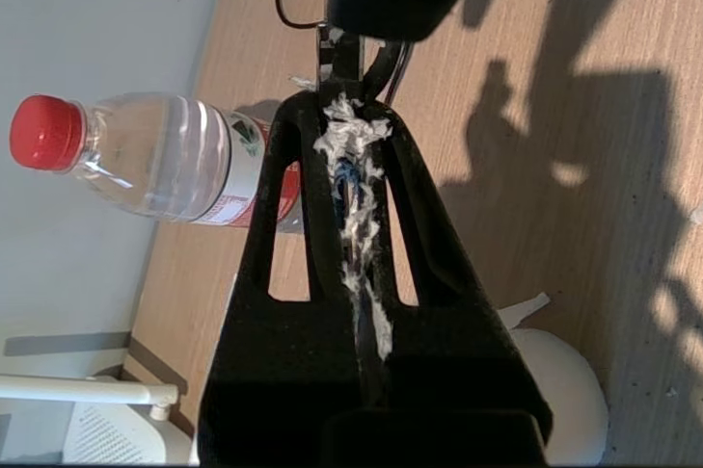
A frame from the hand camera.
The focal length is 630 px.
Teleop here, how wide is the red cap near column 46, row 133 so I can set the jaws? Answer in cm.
Best guess: 3.2 centimeters.
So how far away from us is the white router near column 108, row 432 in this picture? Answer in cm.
Approximately 47.5 centimeters.
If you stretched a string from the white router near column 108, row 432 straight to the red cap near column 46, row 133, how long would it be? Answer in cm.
~30.9 centimeters
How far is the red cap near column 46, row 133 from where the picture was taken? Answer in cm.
26.7 centimeters from the camera.
